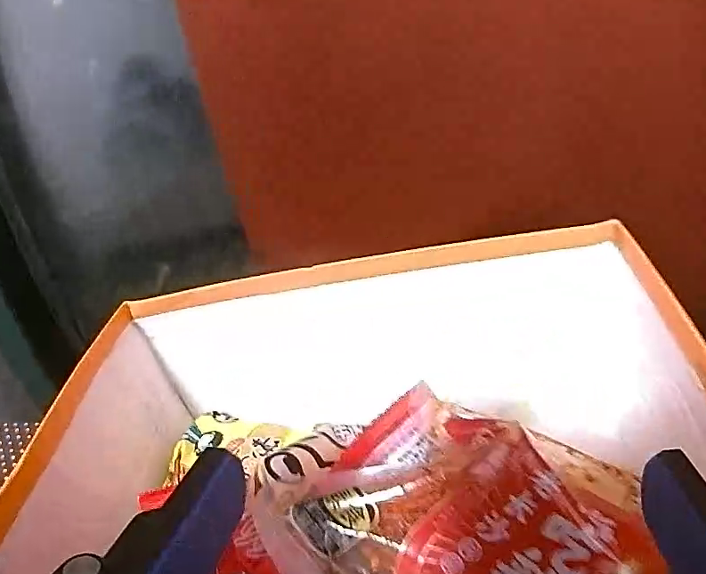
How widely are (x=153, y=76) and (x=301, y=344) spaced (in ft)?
1.096

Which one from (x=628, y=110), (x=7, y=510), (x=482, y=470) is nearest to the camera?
(x=482, y=470)

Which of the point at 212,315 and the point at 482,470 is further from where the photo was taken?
the point at 212,315

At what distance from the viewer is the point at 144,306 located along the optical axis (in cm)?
33.6

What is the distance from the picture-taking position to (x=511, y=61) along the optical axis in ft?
0.791

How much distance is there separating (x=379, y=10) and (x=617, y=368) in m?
0.224

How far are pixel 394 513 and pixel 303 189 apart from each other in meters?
0.191

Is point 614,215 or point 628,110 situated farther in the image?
point 614,215

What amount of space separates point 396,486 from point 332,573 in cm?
3.3

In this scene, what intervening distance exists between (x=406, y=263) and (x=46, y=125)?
1.557 ft

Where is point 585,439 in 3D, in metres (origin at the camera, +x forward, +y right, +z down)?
(0.298, 0.137, 0.091)

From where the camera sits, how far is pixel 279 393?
0.352 metres

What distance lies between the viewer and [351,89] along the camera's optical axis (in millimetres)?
259

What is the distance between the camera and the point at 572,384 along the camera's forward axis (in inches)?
12.22

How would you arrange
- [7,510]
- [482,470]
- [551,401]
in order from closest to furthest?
1. [482,470]
2. [7,510]
3. [551,401]

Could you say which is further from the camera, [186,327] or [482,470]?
[186,327]

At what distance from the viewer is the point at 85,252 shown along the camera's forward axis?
615 millimetres

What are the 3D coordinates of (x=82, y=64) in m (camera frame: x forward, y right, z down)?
(0.488, -0.289, -0.228)

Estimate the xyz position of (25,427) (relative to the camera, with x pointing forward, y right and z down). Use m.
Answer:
(0.465, -0.332, 0.133)

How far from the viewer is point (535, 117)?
0.840 ft

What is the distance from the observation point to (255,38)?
0.248 meters

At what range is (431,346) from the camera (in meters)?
0.316

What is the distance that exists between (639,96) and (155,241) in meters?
0.514
